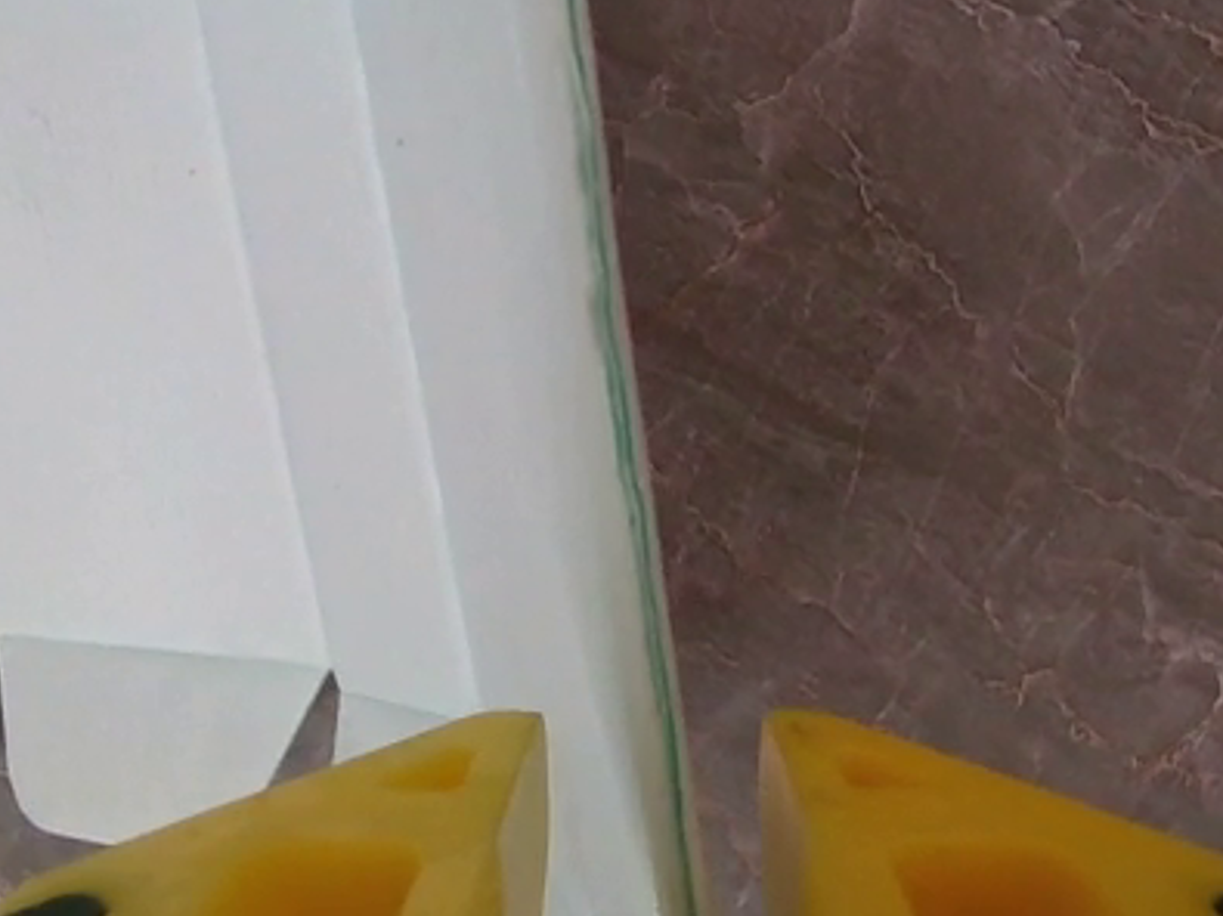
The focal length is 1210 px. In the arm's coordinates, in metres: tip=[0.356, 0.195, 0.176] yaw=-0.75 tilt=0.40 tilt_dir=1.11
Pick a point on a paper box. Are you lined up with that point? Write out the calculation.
Paper box: at (113, 261)
Going straight down, the gripper lands at: (748, 430)
Offset right in the image ≈ -0.128 m
Offset up in the image ≈ 0.036 m
Image right, in the arm's axes = (cos(yaw), sin(yaw)) = (cos(-0.75), sin(-0.75)) = (0.732, -0.682)
Image up, in the arm's axes = (-sin(yaw), cos(yaw)) = (0.682, 0.732)
Move = offset right * image right + offset up * image up = -0.128 * (0.732, -0.682) + 0.036 * (0.682, 0.732) = (-0.069, 0.114) m
Goal = tip + move = (0.356, 0.195) + (-0.069, 0.114) = (0.287, 0.309) m
Length of the move = sqrt((-0.069)^2 + 0.114^2) = 0.133 m
Lined up (within 0.02 m)? 0.133 >= 0.02, so no
